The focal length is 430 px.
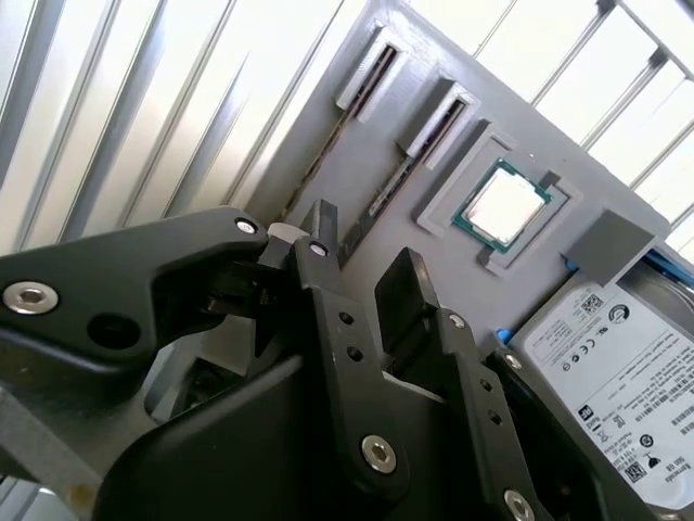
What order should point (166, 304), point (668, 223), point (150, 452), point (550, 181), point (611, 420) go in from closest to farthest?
point (150, 452) → point (166, 304) → point (611, 420) → point (550, 181) → point (668, 223)

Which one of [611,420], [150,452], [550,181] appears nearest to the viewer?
[150,452]

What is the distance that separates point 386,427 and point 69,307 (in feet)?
0.17

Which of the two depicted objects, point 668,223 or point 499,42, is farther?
point 668,223

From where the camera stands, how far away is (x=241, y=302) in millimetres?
105

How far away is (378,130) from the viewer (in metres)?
0.20

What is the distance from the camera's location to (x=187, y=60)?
188 mm

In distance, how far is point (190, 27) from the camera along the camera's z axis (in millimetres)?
183

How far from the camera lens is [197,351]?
0.21 m

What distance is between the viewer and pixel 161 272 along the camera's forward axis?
0.254 feet

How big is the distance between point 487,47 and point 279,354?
17.4 cm

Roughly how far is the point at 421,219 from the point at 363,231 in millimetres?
30

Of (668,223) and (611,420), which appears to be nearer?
(611,420)

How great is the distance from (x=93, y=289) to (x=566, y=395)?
21.2cm

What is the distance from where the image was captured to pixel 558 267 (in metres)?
0.24

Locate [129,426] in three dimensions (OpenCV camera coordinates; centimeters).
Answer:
(-3.1, 2.4, 6.1)

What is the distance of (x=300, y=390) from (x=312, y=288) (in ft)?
0.08

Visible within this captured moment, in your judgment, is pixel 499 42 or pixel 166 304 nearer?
pixel 166 304

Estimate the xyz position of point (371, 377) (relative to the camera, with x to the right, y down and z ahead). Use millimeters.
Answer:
(5, 21, 77)

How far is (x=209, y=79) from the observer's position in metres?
0.19

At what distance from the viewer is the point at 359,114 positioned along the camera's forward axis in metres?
0.18

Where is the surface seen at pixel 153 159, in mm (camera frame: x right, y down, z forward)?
(-93, -48, 206)

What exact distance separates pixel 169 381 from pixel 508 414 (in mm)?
230
